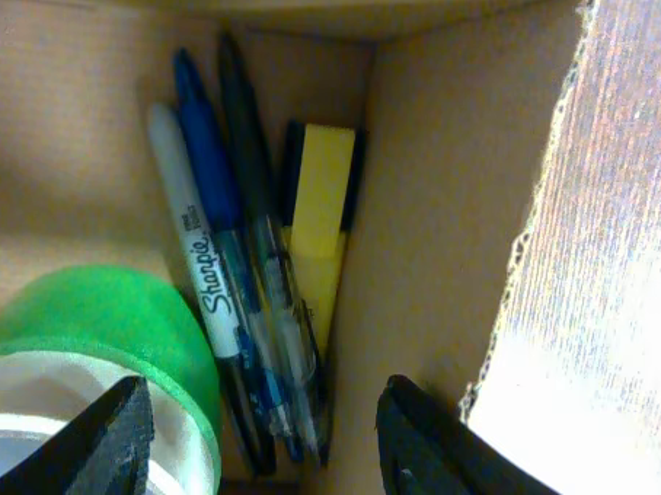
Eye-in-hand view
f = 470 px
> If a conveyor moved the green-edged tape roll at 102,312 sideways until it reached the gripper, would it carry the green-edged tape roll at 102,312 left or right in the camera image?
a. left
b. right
b.
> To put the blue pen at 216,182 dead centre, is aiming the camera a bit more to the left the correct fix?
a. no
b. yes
b.
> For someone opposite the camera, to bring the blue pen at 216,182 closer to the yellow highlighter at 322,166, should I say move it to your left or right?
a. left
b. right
a.
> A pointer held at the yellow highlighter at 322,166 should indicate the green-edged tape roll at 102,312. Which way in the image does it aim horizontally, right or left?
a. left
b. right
a.
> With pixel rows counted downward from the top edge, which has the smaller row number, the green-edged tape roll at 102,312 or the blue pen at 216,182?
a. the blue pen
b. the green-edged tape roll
a.
